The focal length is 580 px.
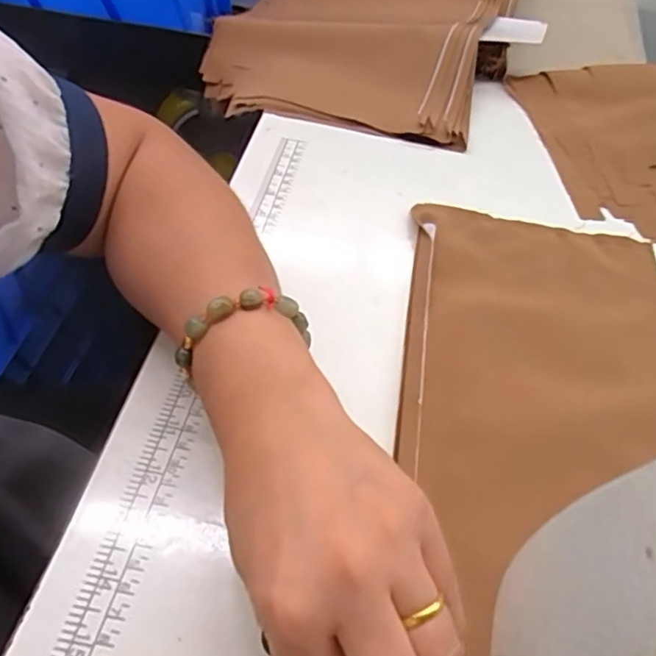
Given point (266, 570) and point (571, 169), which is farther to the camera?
point (571, 169)

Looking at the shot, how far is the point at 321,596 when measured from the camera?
0.654 feet

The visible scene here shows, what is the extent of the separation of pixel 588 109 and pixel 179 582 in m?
0.519

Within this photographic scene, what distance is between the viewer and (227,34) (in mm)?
574

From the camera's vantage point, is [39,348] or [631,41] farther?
[39,348]

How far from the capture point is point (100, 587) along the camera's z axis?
27.4 cm

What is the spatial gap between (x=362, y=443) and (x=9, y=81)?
0.234m

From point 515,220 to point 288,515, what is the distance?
1.027 ft

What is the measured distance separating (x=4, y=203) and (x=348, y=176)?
249 millimetres

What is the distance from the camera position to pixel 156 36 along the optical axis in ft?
2.010

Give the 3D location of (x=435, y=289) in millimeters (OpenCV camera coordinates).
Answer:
(73, -27, 392)

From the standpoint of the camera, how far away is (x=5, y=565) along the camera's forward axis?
0.422 metres

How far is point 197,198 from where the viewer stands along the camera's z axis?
0.335 metres

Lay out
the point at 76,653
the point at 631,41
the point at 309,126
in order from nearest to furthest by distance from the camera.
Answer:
1. the point at 76,653
2. the point at 309,126
3. the point at 631,41

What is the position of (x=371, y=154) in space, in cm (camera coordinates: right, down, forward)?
(3.8, -14.9, 48.8)

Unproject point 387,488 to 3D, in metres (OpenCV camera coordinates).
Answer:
(0.023, 0.062, 0.230)

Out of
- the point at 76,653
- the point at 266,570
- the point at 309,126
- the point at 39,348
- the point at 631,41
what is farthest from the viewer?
the point at 39,348

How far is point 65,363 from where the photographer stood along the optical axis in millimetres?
914

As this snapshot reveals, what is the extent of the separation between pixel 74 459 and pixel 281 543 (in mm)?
289

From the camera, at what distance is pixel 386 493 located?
228 mm

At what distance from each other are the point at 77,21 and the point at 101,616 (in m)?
0.589

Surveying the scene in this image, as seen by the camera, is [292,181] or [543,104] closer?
[292,181]

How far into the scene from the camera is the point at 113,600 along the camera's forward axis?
0.271 m
